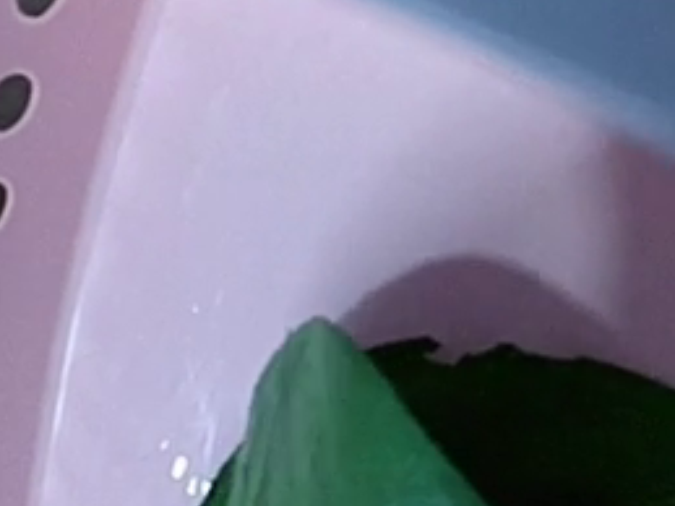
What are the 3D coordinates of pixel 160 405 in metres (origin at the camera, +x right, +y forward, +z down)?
(-0.027, 0.130, 0.022)

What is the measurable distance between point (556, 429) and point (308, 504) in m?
0.035

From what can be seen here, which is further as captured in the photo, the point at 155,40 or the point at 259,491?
the point at 155,40

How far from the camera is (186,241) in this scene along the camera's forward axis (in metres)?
0.122

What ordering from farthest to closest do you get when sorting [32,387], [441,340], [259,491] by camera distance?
[32,387], [441,340], [259,491]

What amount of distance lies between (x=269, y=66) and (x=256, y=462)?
51mm

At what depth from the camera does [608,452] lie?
0.311 feet

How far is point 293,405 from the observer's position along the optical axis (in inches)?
3.20

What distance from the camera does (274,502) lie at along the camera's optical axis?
0.267 feet

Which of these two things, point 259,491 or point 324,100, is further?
point 324,100

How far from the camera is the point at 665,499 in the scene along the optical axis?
91mm

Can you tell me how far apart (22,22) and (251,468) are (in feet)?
0.197

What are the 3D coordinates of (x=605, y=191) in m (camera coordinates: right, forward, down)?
(0.030, 0.095, -0.007)

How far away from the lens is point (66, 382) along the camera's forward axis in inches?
5.44

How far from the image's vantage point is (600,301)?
98mm

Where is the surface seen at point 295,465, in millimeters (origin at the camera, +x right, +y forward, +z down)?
(-4, 79, 19)

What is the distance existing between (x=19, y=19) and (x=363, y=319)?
0.057 meters

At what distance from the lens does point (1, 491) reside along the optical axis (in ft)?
0.455

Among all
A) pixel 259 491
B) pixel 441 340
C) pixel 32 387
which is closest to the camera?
pixel 259 491

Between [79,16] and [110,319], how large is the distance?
0.046 m

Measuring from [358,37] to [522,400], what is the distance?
47mm

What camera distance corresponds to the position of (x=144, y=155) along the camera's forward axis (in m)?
0.123
